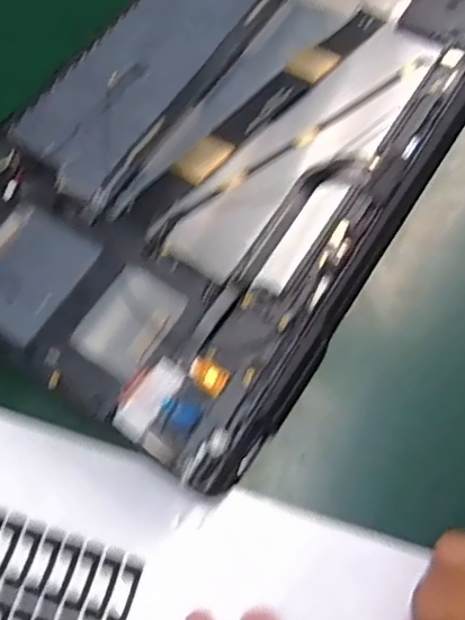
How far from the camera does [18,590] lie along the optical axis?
21.3 centimetres

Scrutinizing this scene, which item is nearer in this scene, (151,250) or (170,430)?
(170,430)

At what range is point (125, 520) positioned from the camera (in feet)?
0.711

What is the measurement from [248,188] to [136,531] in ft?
0.401

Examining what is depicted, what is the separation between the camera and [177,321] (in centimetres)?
21.4

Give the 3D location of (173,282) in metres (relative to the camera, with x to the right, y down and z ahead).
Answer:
(-0.020, -0.011, 0.220)

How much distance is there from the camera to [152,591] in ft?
0.690

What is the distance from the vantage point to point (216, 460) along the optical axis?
19.8 centimetres

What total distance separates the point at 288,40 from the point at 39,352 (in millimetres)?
162

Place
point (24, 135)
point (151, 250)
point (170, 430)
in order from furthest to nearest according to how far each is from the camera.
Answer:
point (24, 135) > point (151, 250) > point (170, 430)

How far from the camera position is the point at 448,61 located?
244 mm

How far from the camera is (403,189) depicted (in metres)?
0.229

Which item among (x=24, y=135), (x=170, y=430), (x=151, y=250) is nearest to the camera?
(x=170, y=430)

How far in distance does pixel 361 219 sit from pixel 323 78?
0.221 feet

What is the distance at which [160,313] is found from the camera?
0.216m

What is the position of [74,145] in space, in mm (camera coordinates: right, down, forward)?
(-62, -66, 245)

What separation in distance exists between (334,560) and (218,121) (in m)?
0.160

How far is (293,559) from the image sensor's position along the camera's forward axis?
0.211 metres

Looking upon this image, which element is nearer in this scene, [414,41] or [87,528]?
[87,528]

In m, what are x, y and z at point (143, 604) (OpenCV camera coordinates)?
(-0.027, 0.089, 0.209)

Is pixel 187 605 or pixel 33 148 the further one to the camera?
pixel 33 148

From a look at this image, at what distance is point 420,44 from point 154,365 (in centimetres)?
17.0

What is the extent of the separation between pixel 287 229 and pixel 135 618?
0.132 m
